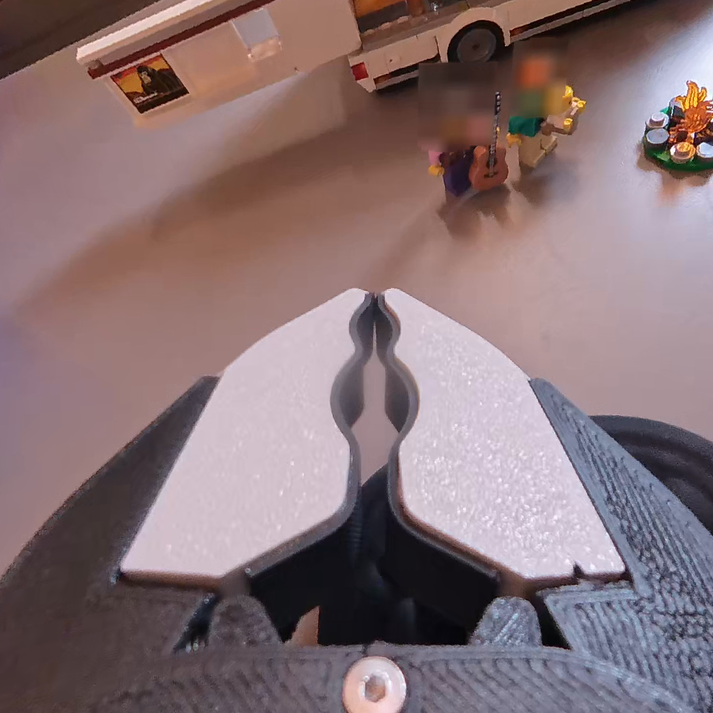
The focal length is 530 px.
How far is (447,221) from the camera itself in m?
0.210

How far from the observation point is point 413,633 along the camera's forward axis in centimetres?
13.7

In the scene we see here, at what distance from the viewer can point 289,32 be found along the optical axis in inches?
8.55

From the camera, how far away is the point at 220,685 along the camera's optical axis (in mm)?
52

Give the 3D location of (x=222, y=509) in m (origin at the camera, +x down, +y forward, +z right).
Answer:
(0.020, 0.074, -0.018)

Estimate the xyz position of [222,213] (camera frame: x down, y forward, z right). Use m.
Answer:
(-0.071, 0.253, -0.065)

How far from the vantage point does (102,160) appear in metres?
0.304

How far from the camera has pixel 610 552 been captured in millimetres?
67

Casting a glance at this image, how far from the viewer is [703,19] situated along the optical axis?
0.686 feet

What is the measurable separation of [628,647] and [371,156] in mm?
221

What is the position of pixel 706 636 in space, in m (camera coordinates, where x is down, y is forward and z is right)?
(0.031, 0.058, 0.039)

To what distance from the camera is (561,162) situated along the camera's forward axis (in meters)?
0.203

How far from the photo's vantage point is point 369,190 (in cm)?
22.9
